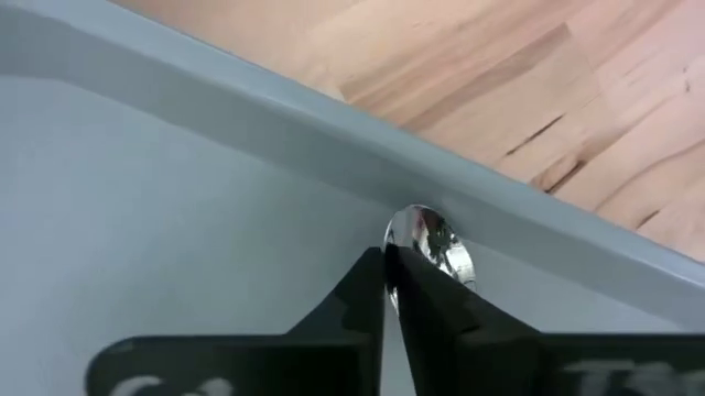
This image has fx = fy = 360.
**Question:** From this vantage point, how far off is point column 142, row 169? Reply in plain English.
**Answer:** Its depth is about 109 mm.

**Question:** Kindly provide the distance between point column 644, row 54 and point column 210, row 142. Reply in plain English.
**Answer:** Roughly 170 mm.

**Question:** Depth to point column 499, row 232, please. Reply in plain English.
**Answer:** 124 mm from the camera.

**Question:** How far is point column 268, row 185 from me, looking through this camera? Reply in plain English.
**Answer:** I'd say 115 mm.

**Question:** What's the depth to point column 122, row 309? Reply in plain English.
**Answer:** Roughly 109 mm.

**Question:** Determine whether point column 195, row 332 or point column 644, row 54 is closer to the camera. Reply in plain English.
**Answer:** Point column 195, row 332 is closer.

